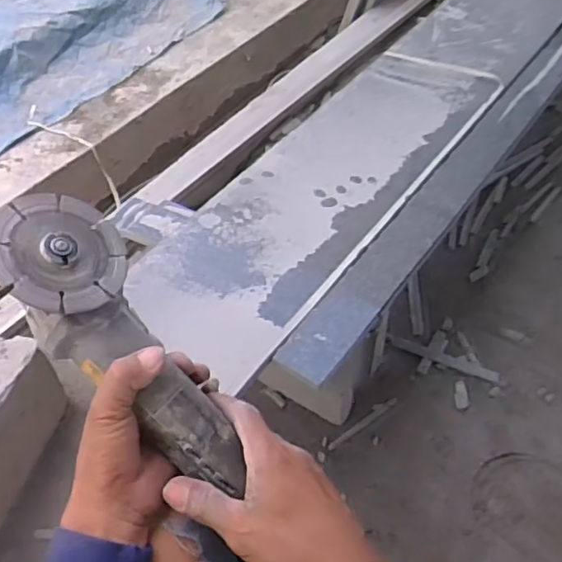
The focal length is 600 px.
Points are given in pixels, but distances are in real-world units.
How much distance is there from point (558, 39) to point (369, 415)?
0.982 metres

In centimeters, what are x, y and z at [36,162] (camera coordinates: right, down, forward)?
(-64.9, -31.4, 151.7)

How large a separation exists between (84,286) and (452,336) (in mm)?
813

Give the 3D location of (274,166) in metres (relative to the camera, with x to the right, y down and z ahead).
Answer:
(-0.013, -0.206, 1.071)

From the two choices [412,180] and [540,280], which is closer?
[412,180]

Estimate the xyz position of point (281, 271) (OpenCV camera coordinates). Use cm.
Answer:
(-0.2, -1.4, 88.3)

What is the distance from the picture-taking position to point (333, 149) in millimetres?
1111

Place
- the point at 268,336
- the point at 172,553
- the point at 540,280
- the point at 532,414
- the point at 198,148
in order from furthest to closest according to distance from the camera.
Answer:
the point at 198,148
the point at 540,280
the point at 532,414
the point at 268,336
the point at 172,553

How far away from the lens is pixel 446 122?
3.812 ft

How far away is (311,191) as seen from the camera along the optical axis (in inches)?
40.43

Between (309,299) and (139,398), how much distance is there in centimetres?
43.0

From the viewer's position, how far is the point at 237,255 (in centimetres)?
91.4

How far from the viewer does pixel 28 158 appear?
153.3 cm

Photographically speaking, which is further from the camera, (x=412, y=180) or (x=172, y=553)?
(x=412, y=180)

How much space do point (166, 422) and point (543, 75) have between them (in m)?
1.167

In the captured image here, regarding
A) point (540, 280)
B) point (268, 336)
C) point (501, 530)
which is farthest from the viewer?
point (540, 280)

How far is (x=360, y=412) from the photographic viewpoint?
3.164 ft

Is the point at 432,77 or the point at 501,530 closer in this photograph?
the point at 501,530

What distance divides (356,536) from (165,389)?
16.9cm

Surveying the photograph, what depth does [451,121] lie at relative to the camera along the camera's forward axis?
116.1 centimetres

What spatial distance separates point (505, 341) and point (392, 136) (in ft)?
1.397

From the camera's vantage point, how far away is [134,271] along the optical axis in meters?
0.896

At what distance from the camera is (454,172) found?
1.056 meters
